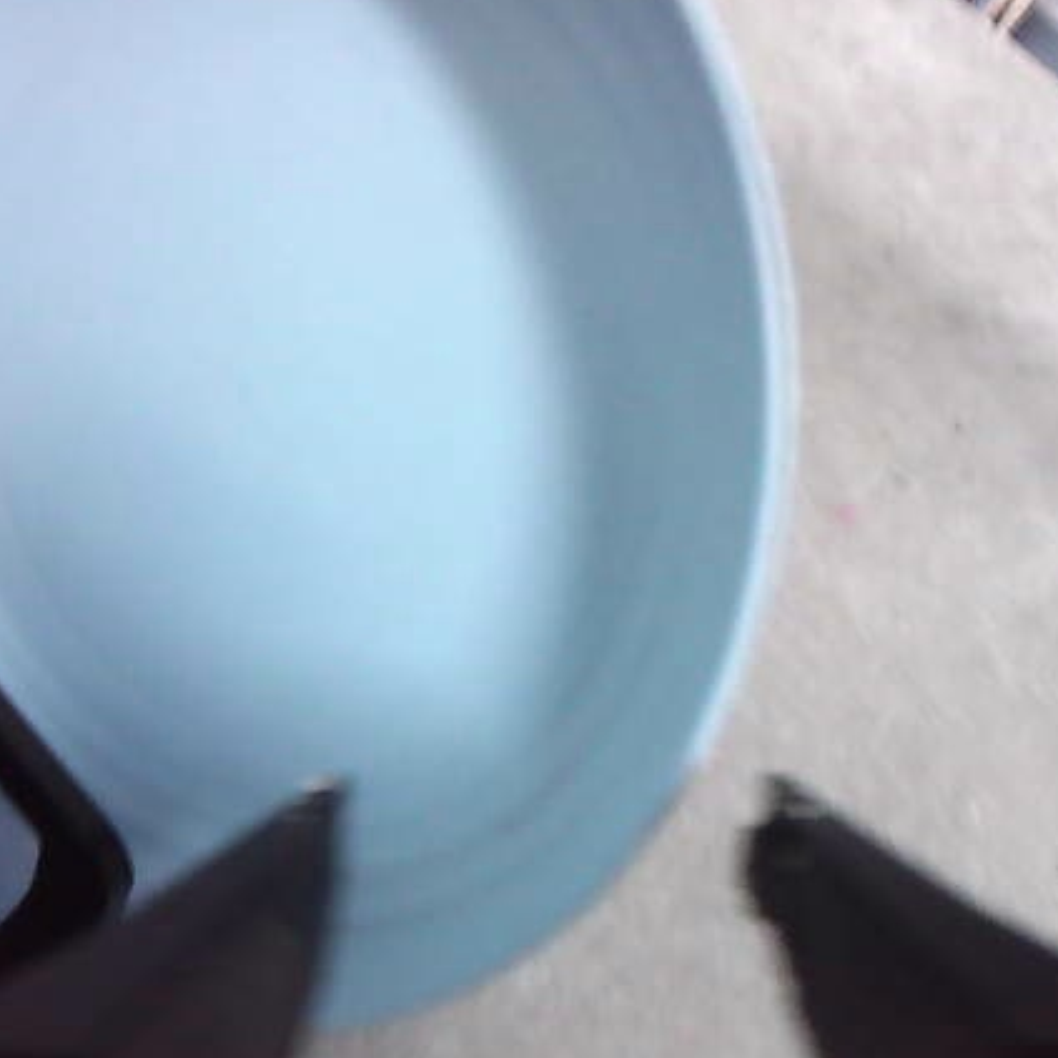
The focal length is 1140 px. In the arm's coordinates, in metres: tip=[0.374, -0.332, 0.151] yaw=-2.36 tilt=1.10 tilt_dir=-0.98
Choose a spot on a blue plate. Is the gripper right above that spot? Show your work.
Blue plate: at (259, 412)
Going straight down, the gripper lands at: (443, 1011)
Offset right in the picture ≈ -0.042 m
Offset up in the picture ≈ 0.095 m
Picture right, in the arm's axes = (cos(yaw), sin(yaw)) = (cos(-2.36), sin(-2.36)) = (-0.710, -0.704)
Picture up, in the arm's axes = (-sin(yaw), cos(yaw)) = (0.704, -0.710)
Move = offset right · picture right + offset up · picture up = -0.042 · (-0.710, -0.704) + 0.095 · (0.704, -0.710) = (0.097, -0.038) m
Goal = tip + move = (0.374, -0.332) + (0.097, -0.038) = (0.471, -0.370) m
Length of the move = √(0.097² + (-0.038)²) = 0.104 m
Lined up (within 0.02 m)? 0.104 ≥ 0.02, so no
